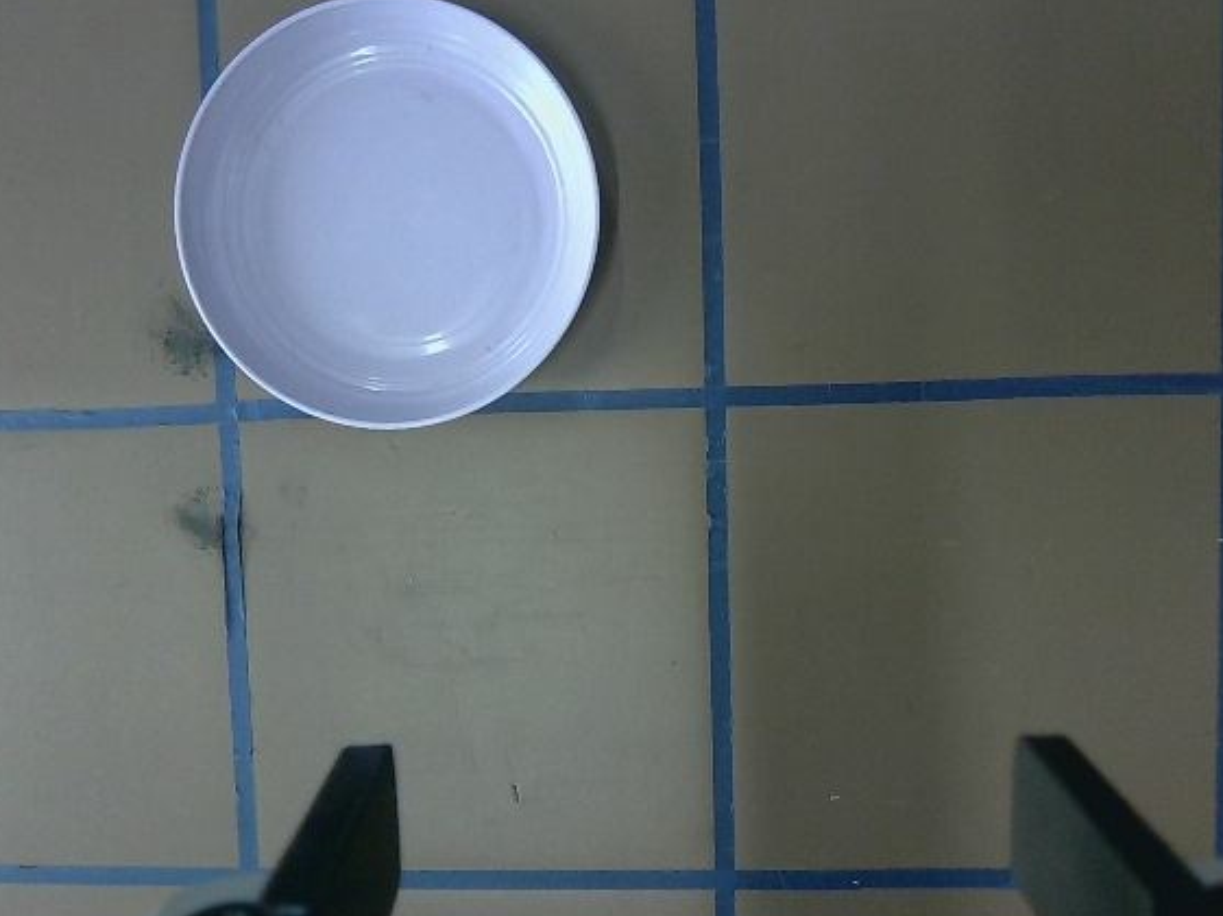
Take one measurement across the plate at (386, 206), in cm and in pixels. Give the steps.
Physical span ≈ 19.9 cm
Opposite edges: (175, 211), (600, 211)
Span in the image = 600 − 175 = 425 px
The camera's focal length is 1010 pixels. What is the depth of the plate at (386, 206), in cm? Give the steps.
Depth = focal length × physical span ÷ span in the image = 1010 × 19.9 ÷ 425 = 47.3 cm
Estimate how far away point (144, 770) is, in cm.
51.2
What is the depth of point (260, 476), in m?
0.500
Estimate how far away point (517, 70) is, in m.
0.463
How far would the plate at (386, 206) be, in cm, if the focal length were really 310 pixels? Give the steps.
Depth = focal length × physical span ÷ span in the image = 310 × 19.9 ÷ 425 = 14.5 cm
